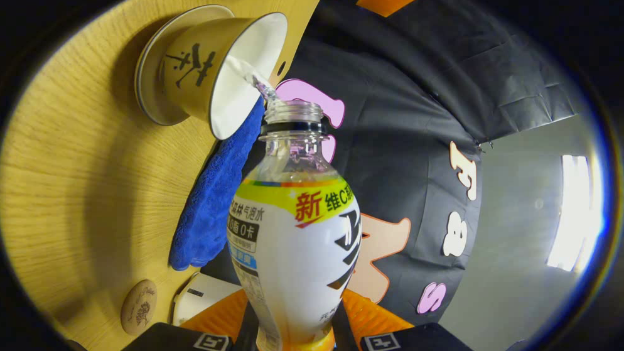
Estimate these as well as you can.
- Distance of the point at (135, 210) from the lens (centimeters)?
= 11.9
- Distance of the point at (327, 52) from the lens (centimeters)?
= 71.0
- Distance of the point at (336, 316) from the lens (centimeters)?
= 8.1
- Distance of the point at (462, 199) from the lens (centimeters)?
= 81.4
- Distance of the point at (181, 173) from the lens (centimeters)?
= 20.1
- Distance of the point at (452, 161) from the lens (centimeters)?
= 82.4
